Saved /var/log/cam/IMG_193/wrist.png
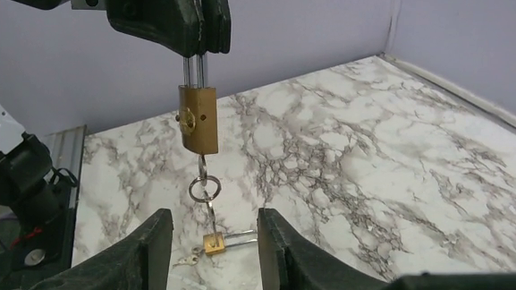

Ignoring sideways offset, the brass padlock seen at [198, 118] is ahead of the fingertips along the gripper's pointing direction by 21 millimetres.
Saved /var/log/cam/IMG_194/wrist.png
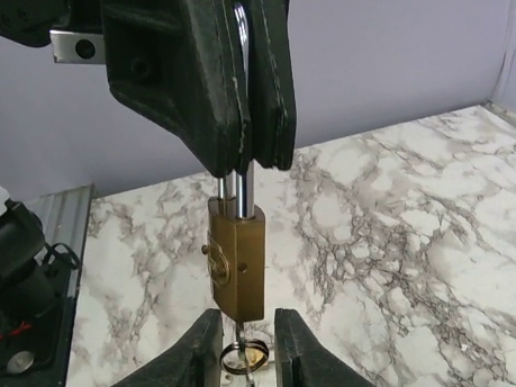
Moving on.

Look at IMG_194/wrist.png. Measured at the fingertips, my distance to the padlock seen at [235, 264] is 47 millimetres.
